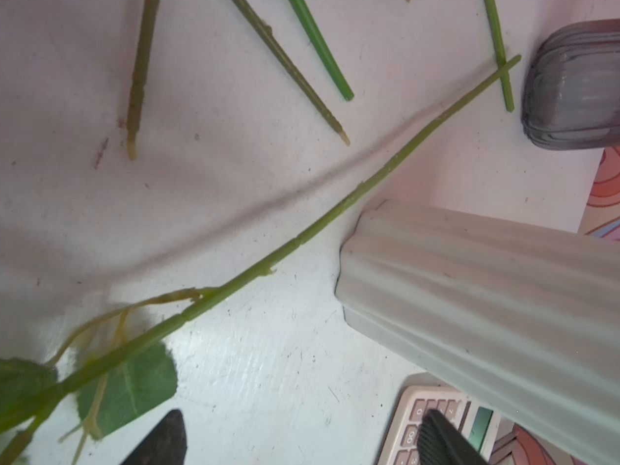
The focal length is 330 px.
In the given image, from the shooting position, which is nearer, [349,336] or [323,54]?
[323,54]

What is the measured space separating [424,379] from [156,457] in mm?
277

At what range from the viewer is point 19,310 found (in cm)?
9.9

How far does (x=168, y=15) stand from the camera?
11.2 centimetres

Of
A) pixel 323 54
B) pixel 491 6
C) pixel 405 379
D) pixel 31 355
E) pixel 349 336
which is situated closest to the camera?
pixel 31 355

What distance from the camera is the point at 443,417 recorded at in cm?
8.7

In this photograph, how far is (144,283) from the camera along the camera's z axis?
0.402 ft

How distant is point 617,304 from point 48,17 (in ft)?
0.63

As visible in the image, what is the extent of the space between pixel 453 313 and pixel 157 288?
123 mm

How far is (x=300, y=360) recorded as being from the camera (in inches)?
7.43

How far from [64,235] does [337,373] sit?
17.0cm

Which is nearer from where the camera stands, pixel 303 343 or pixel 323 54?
pixel 323 54

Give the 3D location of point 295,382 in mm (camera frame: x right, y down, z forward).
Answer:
(-8, 82, 190)

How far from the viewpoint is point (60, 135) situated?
0.10 metres

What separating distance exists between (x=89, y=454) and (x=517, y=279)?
0.18m

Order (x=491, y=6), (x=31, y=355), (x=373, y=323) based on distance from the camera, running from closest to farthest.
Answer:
(x=31, y=355), (x=373, y=323), (x=491, y=6)

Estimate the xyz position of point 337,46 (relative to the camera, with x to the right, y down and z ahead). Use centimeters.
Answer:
(1.3, -8.4, 16.2)

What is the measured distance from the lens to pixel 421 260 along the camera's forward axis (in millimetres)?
159

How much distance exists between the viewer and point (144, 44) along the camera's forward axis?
0.11 meters

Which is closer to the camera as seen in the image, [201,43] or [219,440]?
[201,43]

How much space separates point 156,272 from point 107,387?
0.132 feet

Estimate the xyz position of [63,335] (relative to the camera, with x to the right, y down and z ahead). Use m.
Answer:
(-0.083, 0.033, 0.108)

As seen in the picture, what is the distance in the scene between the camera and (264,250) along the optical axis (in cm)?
15.7
